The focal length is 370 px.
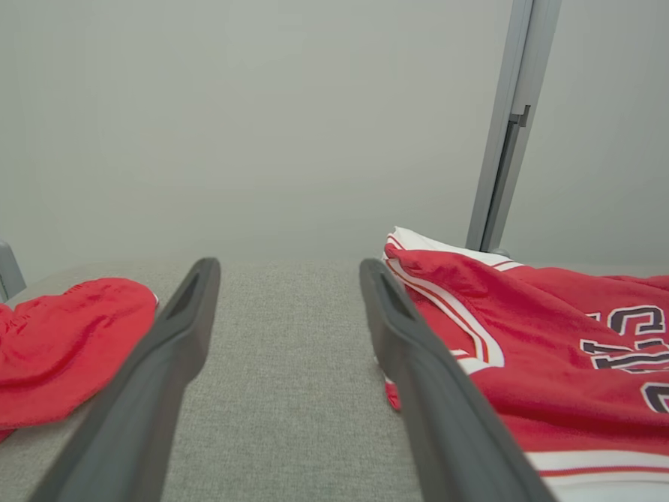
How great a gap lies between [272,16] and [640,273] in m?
0.594

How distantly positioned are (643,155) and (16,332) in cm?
88.8

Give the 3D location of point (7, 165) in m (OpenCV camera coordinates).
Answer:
(-0.638, -0.167, 0.646)

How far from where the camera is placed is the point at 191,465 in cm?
19.8

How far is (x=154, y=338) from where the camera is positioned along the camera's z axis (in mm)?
73

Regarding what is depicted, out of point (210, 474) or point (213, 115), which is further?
point (213, 115)

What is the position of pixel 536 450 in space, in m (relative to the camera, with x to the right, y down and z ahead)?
(0.108, 0.107, 0.204)

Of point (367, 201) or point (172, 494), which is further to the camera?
point (367, 201)

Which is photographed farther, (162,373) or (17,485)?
(17,485)

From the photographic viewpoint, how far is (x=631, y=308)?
0.998ft

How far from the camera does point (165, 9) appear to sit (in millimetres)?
538

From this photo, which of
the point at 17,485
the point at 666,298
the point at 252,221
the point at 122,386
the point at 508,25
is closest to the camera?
the point at 122,386

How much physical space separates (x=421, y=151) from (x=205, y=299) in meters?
0.615

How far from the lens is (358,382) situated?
254 mm

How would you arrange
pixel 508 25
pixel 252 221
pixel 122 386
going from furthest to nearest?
pixel 252 221 > pixel 508 25 > pixel 122 386

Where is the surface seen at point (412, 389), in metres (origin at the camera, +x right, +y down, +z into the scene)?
(0.015, 0.027, 0.074)

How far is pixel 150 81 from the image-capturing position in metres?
0.585

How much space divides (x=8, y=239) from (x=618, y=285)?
3.360 feet

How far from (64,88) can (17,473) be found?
2.104ft

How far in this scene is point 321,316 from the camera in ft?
1.057

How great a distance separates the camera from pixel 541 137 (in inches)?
25.21

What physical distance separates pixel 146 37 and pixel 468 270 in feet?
1.958

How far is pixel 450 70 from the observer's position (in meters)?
0.590
